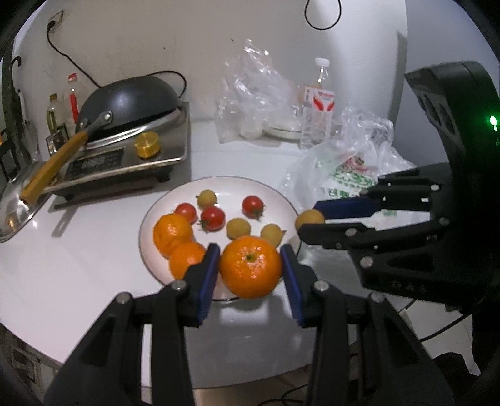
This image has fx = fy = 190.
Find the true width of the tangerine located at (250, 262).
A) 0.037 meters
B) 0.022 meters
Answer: A
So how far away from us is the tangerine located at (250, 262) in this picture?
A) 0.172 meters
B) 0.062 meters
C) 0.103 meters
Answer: C
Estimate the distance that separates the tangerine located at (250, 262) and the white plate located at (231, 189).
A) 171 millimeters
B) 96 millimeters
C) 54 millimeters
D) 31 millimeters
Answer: A
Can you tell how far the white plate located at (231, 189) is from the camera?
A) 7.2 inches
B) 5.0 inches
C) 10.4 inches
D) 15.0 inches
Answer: C
